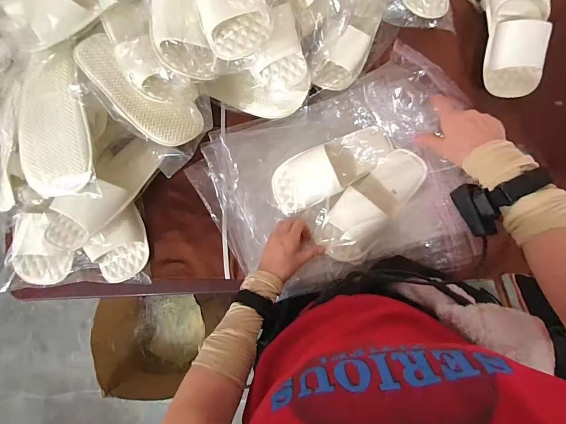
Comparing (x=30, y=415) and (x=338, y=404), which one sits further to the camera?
(x=30, y=415)

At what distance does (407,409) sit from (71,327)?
1.588 meters

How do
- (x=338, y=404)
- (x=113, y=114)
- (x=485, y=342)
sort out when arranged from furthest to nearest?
(x=113, y=114), (x=485, y=342), (x=338, y=404)

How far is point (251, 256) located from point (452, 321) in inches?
13.49

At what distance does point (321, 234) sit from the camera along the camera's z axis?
0.575 metres

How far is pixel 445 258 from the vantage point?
570 millimetres

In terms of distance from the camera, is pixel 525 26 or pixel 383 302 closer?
pixel 383 302

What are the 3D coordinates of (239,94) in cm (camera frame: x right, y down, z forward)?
(-8.4, -22.6, 60.1)

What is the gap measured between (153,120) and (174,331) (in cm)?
92.0

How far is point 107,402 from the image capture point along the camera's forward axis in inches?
54.83

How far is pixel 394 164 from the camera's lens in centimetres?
56.3

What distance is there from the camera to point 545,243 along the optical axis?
35.3cm

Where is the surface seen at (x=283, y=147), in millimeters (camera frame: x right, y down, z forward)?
(1, -122, 591)

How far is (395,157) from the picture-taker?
564 mm

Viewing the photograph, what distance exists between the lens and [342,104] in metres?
0.583

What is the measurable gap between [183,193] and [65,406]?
143.6 cm

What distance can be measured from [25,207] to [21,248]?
0.257 ft

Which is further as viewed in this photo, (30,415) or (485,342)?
(30,415)

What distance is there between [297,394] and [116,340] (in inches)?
40.90

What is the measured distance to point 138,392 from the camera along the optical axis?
1105 mm

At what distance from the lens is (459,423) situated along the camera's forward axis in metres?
0.213

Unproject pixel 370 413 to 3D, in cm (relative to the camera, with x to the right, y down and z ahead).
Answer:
(6.4, 14.7, 22.8)

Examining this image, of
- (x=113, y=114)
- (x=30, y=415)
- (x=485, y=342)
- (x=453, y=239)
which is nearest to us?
(x=485, y=342)
